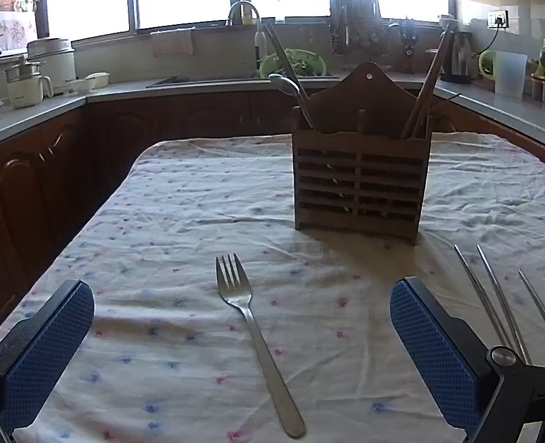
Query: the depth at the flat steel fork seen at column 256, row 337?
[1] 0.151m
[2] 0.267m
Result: [2]
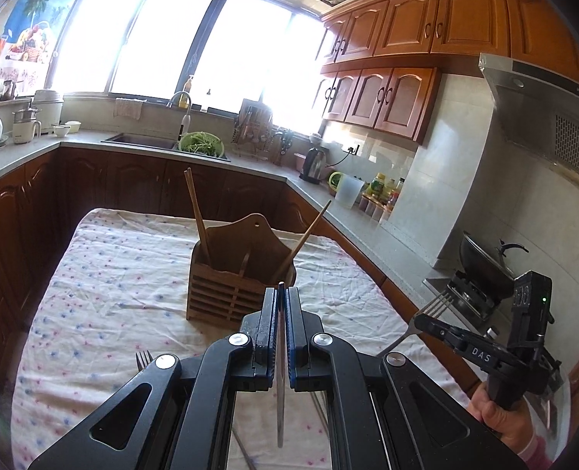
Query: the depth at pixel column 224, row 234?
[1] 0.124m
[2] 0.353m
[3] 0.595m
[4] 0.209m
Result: [2]
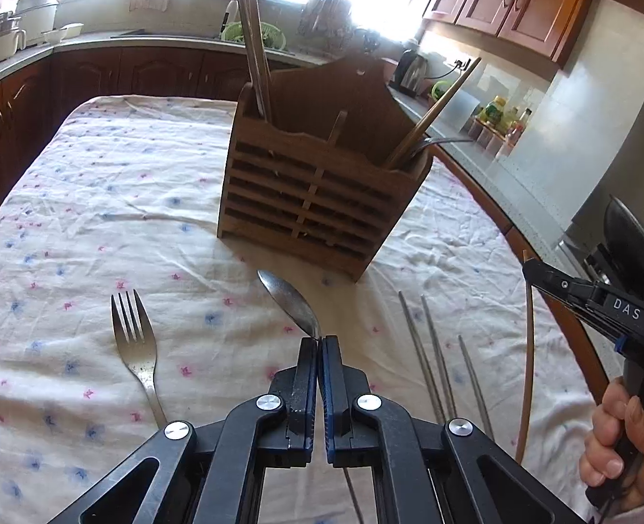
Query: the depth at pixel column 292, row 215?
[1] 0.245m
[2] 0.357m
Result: [1]
